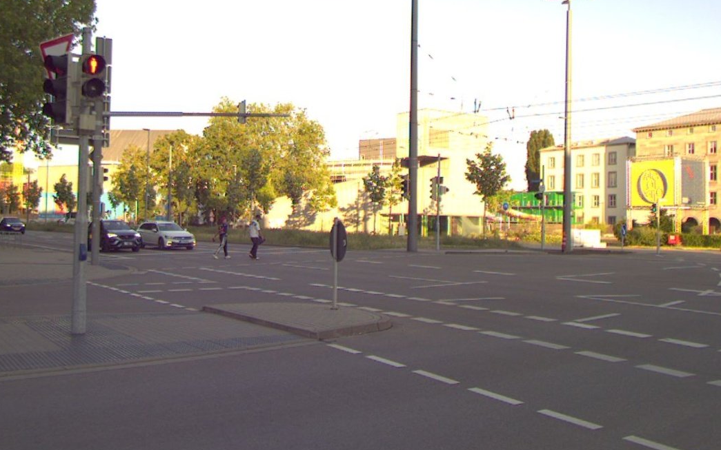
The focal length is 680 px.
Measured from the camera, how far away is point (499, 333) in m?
8.70

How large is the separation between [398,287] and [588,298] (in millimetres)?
3426

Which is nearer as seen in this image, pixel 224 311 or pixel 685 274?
pixel 224 311

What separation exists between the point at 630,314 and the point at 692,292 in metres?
4.15

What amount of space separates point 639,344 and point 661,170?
68.3m

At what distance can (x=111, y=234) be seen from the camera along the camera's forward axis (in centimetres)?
3193

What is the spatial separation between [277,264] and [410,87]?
14.9 m

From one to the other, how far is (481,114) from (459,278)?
213ft

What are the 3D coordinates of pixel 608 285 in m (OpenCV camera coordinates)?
(5.06, 1.20, 15.06)

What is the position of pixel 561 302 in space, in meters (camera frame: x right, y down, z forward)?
(3.29, 1.23, 11.98)

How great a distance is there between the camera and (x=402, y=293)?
41.8 ft

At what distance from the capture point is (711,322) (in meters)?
10.1

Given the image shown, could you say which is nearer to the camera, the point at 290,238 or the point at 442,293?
the point at 442,293

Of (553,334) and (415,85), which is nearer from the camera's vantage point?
(553,334)

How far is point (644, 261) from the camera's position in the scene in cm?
2355

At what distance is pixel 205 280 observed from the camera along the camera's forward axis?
15.0 metres

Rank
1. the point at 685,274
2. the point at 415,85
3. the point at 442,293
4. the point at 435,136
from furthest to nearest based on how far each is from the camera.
1. the point at 435,136
2. the point at 415,85
3. the point at 685,274
4. the point at 442,293

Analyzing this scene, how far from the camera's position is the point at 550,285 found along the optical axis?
1483 centimetres

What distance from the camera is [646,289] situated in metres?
14.7

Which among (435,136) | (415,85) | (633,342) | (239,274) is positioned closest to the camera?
(633,342)

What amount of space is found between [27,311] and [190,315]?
230cm

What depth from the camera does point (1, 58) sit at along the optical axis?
29.2 meters

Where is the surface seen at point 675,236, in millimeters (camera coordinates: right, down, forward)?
(28001, 851, 66199)
